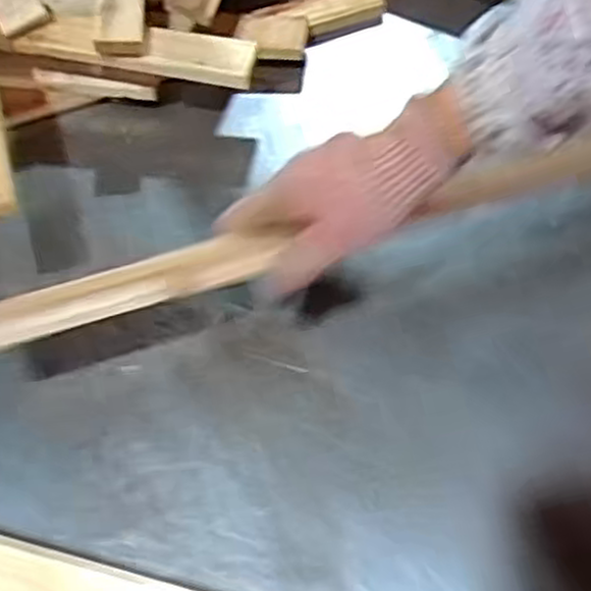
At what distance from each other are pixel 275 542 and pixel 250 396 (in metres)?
0.100

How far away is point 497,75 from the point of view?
431 mm

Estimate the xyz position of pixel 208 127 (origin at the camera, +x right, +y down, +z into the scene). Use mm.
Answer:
(-76, -146, 669)

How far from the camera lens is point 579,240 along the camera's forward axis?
59.7cm

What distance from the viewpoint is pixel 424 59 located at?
2.261ft

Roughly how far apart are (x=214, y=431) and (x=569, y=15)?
34.2cm

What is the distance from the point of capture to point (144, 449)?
0.542 m

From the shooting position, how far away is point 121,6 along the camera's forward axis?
602 mm

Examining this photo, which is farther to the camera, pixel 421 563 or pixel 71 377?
pixel 71 377

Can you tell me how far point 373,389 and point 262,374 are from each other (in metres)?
0.080

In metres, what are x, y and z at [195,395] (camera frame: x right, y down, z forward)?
(-0.072, 0.072, 0.558)

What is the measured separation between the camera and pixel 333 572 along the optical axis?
0.506m

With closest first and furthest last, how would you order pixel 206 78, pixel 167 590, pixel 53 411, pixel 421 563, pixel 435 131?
pixel 167 590
pixel 435 131
pixel 421 563
pixel 53 411
pixel 206 78

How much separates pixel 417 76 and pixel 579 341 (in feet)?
0.911

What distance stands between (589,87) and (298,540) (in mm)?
326

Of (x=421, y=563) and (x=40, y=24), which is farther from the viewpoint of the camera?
(x=40, y=24)

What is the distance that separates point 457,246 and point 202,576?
0.304 metres

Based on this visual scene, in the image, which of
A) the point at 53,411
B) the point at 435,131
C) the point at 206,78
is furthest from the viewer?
the point at 206,78

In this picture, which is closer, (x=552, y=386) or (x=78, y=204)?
(x=552, y=386)

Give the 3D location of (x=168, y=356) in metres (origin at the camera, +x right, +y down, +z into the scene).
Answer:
(-0.094, 0.045, 0.576)

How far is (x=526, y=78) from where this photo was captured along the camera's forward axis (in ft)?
1.398

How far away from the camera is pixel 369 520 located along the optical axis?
1.702 feet

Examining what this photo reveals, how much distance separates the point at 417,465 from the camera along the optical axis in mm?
531
